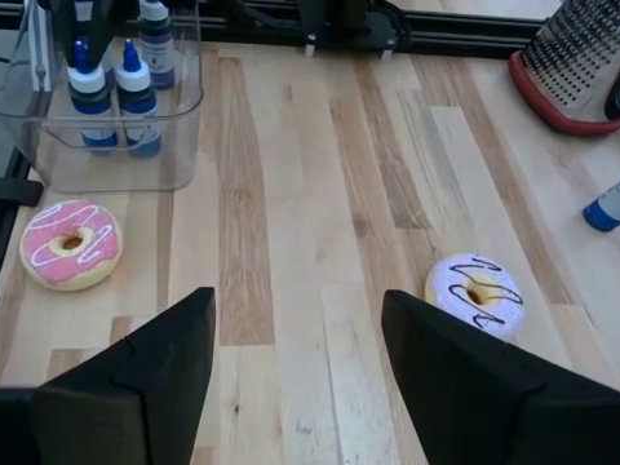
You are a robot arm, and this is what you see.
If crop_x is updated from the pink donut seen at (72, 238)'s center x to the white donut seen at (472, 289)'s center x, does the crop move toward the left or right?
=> right
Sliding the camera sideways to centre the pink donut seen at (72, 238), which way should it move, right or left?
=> left
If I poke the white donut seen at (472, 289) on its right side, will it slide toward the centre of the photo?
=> yes
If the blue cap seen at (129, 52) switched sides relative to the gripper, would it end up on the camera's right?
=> yes
